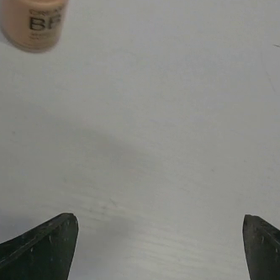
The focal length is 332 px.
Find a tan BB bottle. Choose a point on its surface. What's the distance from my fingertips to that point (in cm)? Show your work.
Where the fingertips would meet: at (158, 222), depth ~ 14.9 cm
Tan BB bottle: at (36, 15), depth ~ 17.6 cm
Forward = object depth - fingertip depth = 17.6 - 14.9 = 2.7 cm
Right of the fingertips ~ -6.7 cm
Down from the fingertips ~ -10.8 cm
Total distance = sqrt(forward**2 + right**2 + down**2) = sqrt(2.7**2 + (-6.7)**2 + (-10.8)**2) = 13.0 cm
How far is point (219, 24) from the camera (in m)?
0.280
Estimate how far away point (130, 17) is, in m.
0.246
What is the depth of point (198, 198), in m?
0.252
